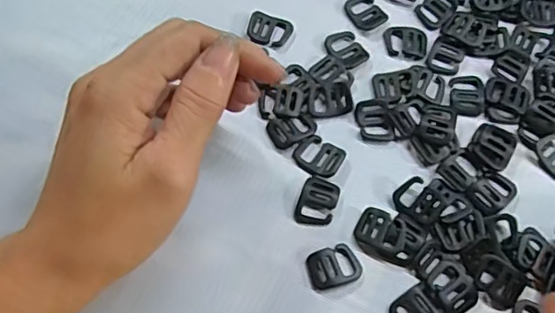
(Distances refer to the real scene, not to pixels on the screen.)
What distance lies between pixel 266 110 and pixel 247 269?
3.20 inches

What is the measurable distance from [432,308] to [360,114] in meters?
0.100

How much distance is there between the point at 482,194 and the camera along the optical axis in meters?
0.267

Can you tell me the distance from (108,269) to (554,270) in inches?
7.72

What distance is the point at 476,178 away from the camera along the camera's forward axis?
27.1 centimetres

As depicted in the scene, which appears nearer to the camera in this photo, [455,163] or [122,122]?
[122,122]

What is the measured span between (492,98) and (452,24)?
5.1 cm

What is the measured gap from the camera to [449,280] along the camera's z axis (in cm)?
25.2

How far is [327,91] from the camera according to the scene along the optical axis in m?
0.285

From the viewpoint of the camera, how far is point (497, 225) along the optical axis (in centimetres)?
26.1

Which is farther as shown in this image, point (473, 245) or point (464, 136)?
point (464, 136)

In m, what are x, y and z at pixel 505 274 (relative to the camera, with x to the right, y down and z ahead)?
(0.104, 0.054, 0.249)

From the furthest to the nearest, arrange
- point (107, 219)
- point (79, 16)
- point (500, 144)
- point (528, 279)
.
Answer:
point (79, 16), point (500, 144), point (528, 279), point (107, 219)

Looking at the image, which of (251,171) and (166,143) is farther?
(251,171)

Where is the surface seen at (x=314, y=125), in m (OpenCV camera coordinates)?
(0.019, -0.015, 0.279)

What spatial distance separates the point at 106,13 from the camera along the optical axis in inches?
12.20

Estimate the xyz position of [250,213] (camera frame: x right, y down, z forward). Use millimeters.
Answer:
(-13, 27, 260)

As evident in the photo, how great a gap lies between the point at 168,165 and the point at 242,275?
0.248 ft

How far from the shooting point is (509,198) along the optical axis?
0.267m

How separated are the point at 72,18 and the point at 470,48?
220 millimetres

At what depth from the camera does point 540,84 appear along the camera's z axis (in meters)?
0.291

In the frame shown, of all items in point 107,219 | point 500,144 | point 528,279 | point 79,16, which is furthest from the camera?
point 79,16

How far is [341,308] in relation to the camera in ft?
0.810
